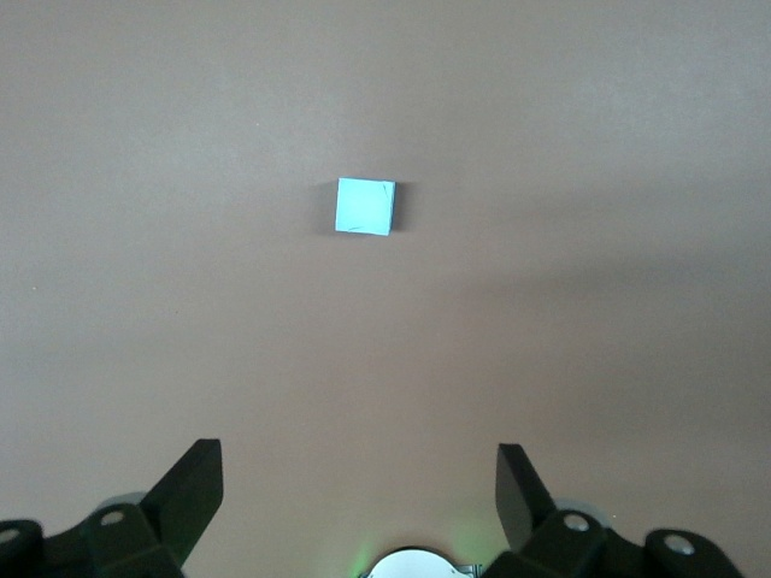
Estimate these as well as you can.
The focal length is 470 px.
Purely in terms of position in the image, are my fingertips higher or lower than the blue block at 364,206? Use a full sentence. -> In the image, the fingertips appear lower than the blue block at 364,206.
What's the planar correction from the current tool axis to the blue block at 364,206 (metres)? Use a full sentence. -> The alignment correction needed for the blue block at 364,206 in the gripper's frame is 0.018 m left and 0.129 m up.
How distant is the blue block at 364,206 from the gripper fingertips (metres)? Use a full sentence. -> The gap from the gripper tips to the blue block at 364,206 is around 0.398 m.
